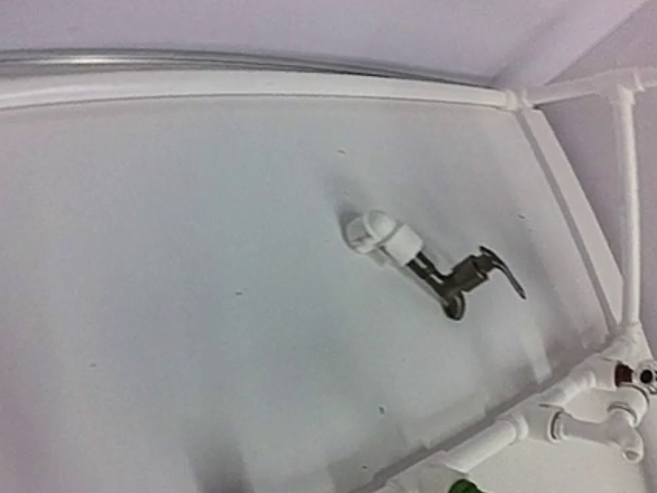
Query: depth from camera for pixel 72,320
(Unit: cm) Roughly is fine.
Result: Close to 36 centimetres.
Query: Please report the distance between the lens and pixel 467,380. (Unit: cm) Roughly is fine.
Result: Pixel 467,380 sits about 51 centimetres away.
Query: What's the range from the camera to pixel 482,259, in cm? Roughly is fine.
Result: Estimated at 49 centimetres.
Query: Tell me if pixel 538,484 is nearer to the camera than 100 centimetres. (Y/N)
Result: Y.
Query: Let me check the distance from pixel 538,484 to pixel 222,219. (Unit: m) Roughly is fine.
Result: 0.42 metres
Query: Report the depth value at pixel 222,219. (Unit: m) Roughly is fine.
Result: 0.45 metres from the camera.
